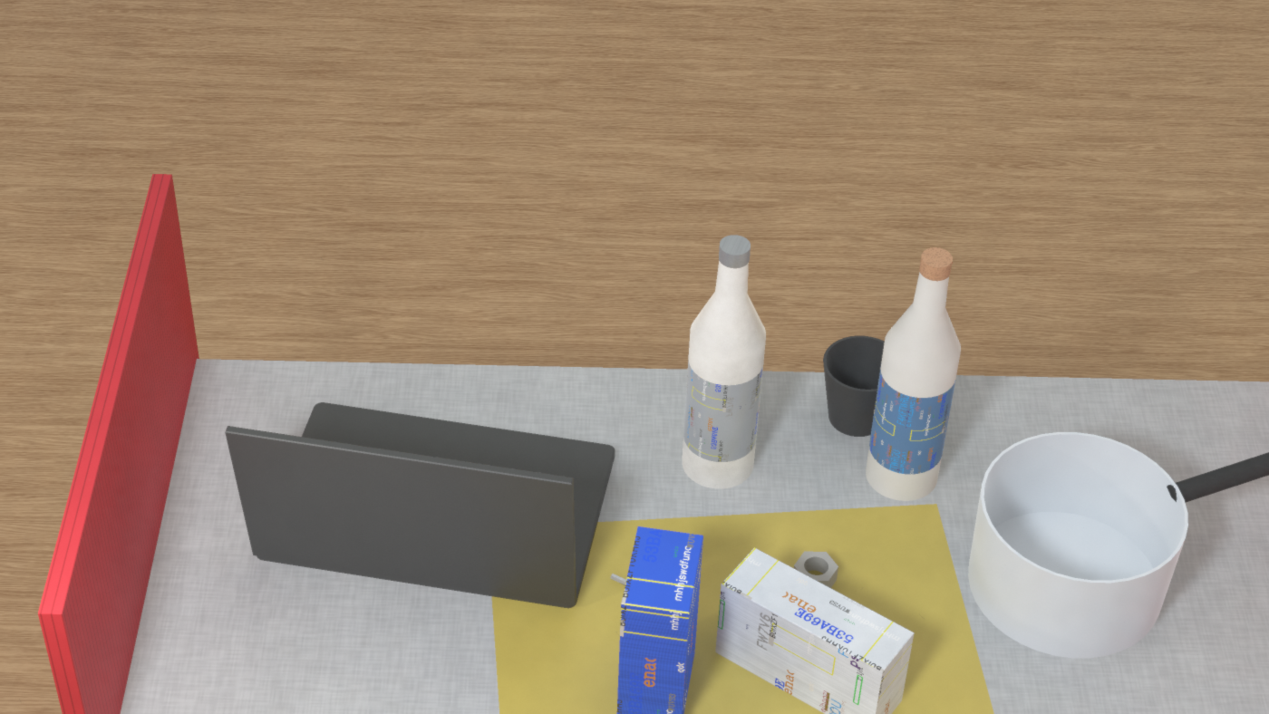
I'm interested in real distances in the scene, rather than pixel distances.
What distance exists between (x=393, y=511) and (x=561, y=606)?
0.20 m

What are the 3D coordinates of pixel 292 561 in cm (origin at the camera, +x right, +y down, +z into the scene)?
(-34.1, 20.4, 216.6)

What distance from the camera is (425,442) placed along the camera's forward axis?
2288 millimetres

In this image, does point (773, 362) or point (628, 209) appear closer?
point (773, 362)

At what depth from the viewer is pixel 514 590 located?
6.999 feet

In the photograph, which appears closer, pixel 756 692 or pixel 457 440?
pixel 756 692

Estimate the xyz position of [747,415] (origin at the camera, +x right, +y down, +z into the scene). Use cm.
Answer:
(11.5, 5.9, 220.6)

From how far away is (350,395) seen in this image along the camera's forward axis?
2354 millimetres

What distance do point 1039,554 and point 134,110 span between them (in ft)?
6.80

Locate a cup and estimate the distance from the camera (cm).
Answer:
(853,382), 235.9 cm

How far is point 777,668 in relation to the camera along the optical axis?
6.762 ft

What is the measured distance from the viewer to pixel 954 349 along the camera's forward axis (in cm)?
214.6

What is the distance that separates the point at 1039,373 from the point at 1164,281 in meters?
0.32

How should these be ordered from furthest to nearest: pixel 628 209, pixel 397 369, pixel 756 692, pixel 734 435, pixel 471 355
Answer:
pixel 628 209 → pixel 471 355 → pixel 397 369 → pixel 734 435 → pixel 756 692

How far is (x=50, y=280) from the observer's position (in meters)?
3.40

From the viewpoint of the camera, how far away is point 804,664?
2032 millimetres

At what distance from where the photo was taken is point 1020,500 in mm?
2231

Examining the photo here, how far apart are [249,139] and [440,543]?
1.74 m
